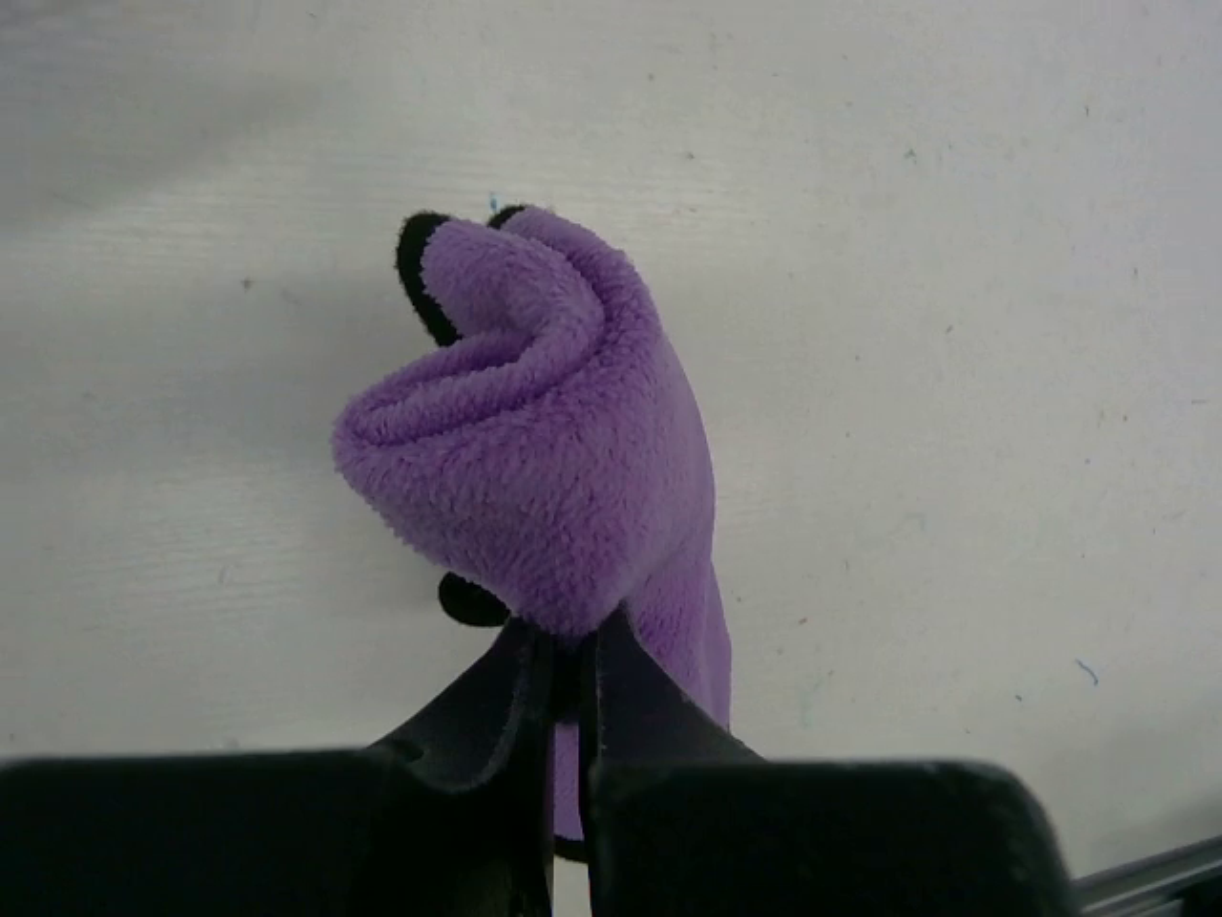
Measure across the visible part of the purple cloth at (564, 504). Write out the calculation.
True span ≈ 4.5 cm
Endpoints: (510, 607), (659, 325)
Span in pixels = √((659 − 510)² + (607 − 325)²) = 319 px
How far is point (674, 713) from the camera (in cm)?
8.2
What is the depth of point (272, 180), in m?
0.21
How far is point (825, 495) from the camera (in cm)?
30.1
